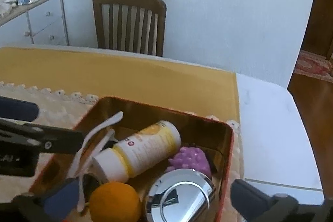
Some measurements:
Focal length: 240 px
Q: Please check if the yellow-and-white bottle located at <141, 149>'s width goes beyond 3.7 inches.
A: No.
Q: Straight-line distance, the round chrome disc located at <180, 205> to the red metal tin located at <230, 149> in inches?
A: ~3.4 inches.
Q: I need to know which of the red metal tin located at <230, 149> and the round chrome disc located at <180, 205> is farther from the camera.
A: The red metal tin.
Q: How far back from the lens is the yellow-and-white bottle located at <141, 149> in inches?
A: ~10.9 inches.
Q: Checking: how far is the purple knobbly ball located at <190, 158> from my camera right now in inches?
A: ~10.4 inches.
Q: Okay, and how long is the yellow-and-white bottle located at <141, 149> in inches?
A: ~4.4 inches.
